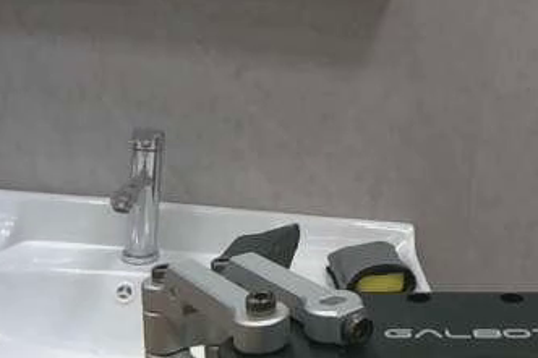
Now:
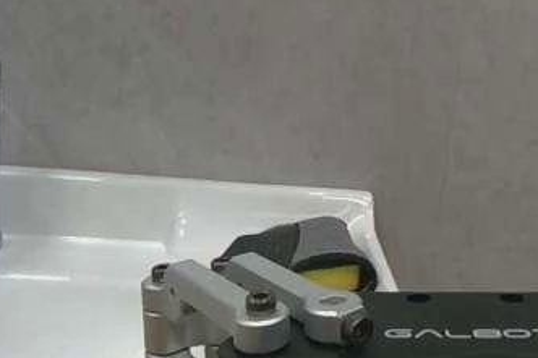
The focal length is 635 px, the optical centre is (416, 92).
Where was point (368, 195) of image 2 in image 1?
[411, 226]
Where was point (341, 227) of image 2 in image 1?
[390, 249]
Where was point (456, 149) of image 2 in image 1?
[476, 193]
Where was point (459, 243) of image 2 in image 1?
[479, 264]
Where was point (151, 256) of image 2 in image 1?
hidden
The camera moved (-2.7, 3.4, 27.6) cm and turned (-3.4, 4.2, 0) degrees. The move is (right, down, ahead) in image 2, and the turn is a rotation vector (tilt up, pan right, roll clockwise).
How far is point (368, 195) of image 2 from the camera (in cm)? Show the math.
Same point in image 1: (411, 226)
Lens distortion: small
Corrected for the turn = (411, 226) rotated by (3.4, -4.2, 0) degrees = (365, 187)
Shift in y = 187 - 195 = -8 px, too small to triangulate
Estimated depth ≈ 76.0 cm
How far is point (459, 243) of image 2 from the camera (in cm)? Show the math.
Same point in image 1: (479, 264)
Lens distortion: small
Corrected for the turn = (479, 264) rotated by (3.4, -4.2, 0) degrees = (432, 223)
Shift in x = 432 - 459 = -27 px
Pixels from centre = 432 - 416 = 16 px
Depth = (focal length × move right - pixels from centre × move ahead) / shift = (635 × (-2.7) - 16 × 27.6) / (-27) = (-1714.5 - 441.6) / (-27) = -2156.1 / (-27) = 79.9 cm
